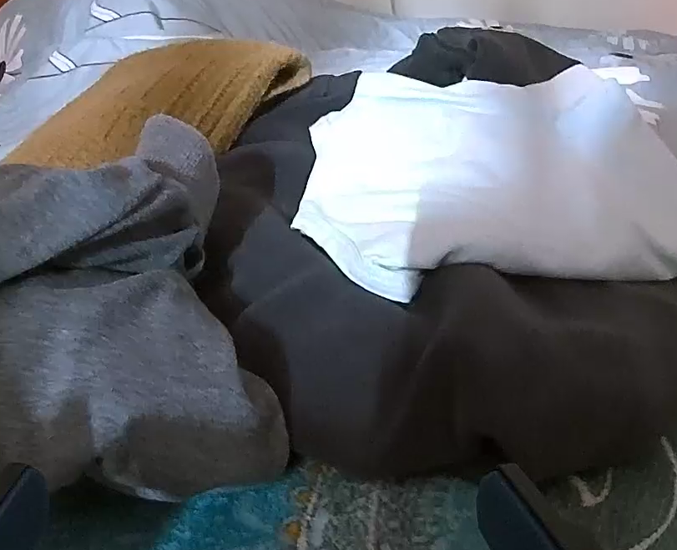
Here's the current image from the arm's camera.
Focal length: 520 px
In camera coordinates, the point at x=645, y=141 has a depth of 28.8 cm.
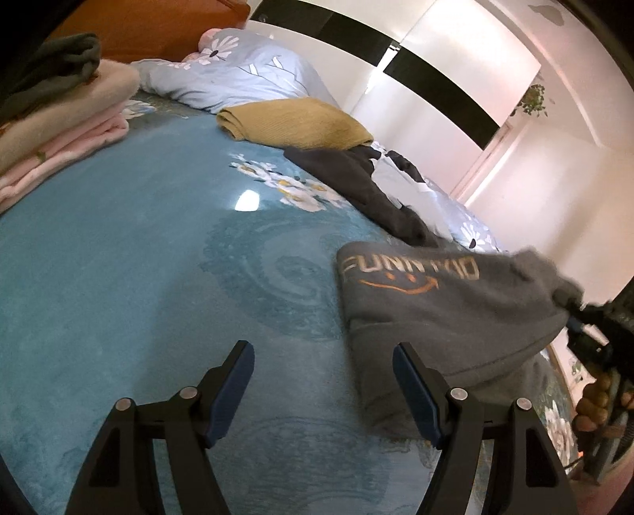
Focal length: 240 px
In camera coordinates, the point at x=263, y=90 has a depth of 62.9 cm.
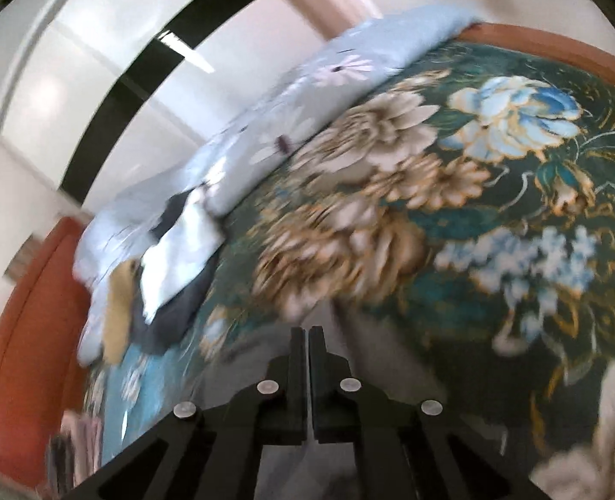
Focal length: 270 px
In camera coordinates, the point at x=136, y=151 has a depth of 142.2 cm.
